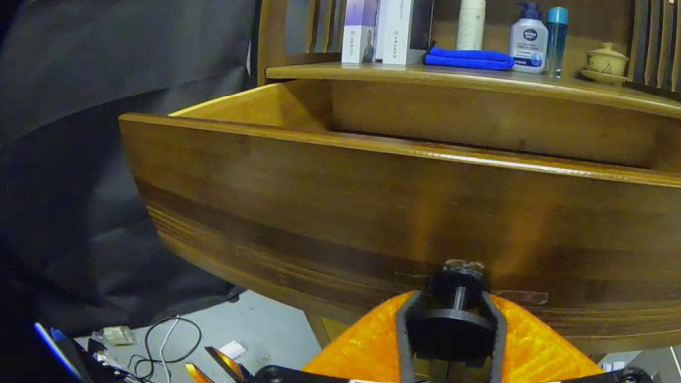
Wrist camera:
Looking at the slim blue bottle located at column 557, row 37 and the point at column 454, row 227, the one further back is the slim blue bottle located at column 557, row 37.
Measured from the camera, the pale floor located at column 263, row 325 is 99.7 cm away.
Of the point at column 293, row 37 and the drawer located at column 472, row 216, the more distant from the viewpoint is the point at column 293, row 37.
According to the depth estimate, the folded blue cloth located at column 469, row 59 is 41.3 cm from the camera.
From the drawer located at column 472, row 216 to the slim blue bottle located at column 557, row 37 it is 49.3 cm.
